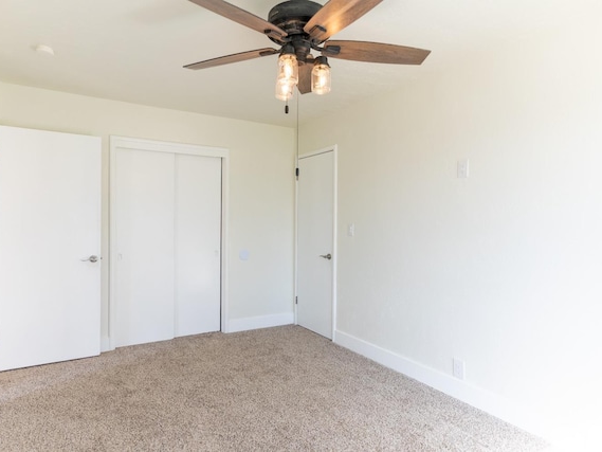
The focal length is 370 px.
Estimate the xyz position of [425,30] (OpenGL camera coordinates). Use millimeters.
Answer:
(723, 1136, -2182)

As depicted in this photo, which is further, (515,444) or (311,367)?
(311,367)

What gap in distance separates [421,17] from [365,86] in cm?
105

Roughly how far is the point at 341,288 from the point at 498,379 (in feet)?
5.43

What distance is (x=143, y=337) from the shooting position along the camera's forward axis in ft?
12.3

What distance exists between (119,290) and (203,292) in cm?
88

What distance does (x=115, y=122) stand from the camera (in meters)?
3.53

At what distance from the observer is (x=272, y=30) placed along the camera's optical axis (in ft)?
5.15

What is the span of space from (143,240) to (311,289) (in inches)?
74.5

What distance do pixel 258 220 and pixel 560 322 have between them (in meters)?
3.02

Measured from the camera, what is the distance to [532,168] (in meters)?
2.25

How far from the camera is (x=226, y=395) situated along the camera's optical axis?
2627 mm

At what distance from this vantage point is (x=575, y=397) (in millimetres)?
2058

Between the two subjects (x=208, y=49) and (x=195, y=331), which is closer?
(x=208, y=49)

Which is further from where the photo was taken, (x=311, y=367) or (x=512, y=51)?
(x=311, y=367)

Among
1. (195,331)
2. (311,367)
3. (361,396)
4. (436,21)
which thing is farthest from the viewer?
(195,331)

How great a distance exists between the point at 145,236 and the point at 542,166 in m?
3.40

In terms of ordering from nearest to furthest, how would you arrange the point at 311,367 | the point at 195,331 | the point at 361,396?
1. the point at 361,396
2. the point at 311,367
3. the point at 195,331

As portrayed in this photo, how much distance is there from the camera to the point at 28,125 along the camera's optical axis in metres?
3.15

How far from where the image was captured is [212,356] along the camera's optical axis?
340 cm

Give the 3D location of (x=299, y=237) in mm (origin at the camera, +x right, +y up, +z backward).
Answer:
(-17, -140, -4463)

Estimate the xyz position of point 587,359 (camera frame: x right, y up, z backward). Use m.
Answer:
(1.51, -0.70, -2.01)

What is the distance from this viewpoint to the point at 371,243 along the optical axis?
3410 millimetres
